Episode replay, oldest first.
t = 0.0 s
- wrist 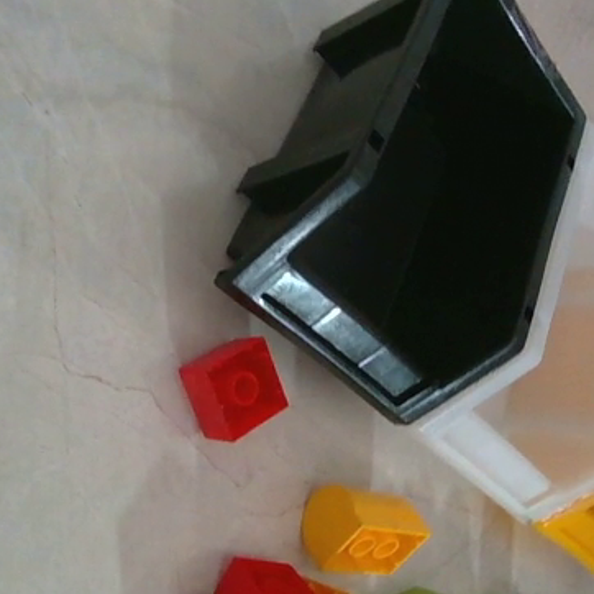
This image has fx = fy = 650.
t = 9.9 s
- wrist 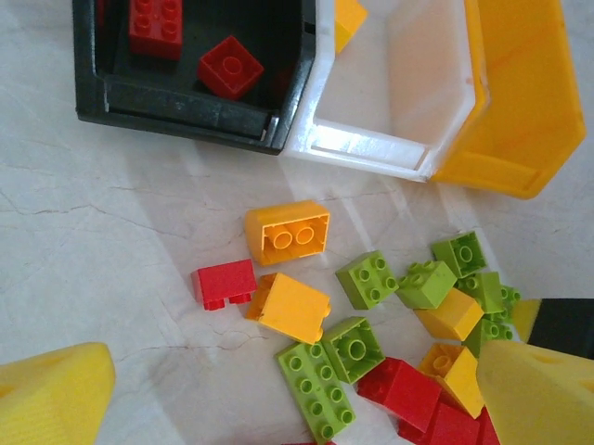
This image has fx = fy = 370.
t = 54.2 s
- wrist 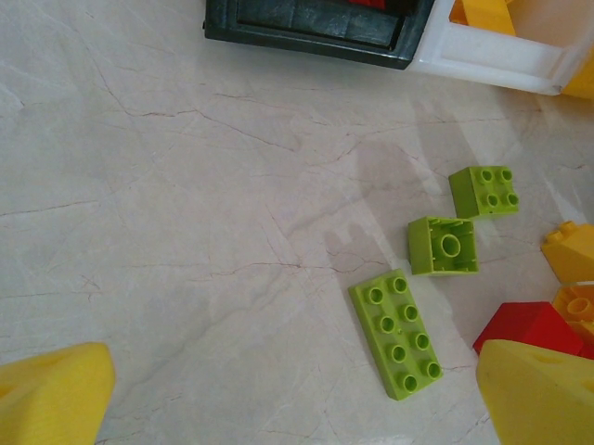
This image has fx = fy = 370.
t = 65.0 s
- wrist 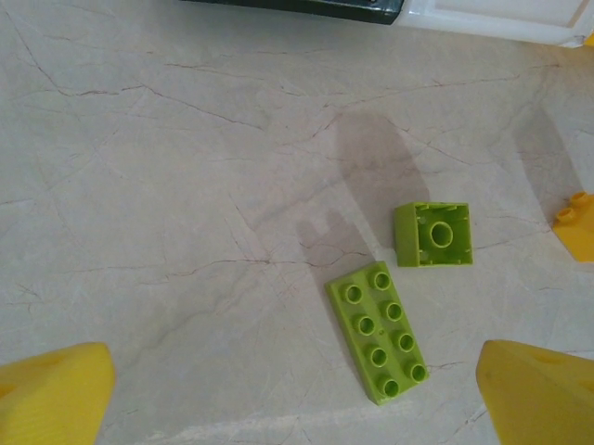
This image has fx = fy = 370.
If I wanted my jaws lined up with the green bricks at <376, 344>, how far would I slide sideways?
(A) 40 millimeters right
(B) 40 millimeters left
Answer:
A
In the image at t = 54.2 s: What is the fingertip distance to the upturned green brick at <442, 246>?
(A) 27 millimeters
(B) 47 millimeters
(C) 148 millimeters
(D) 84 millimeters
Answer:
C
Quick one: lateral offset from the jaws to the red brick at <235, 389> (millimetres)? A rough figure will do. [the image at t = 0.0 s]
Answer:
17 millimeters left
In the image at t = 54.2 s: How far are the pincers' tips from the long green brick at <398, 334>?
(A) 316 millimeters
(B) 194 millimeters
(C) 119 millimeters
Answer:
C
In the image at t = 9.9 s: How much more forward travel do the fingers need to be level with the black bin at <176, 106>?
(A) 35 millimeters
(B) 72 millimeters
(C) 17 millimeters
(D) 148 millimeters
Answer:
D
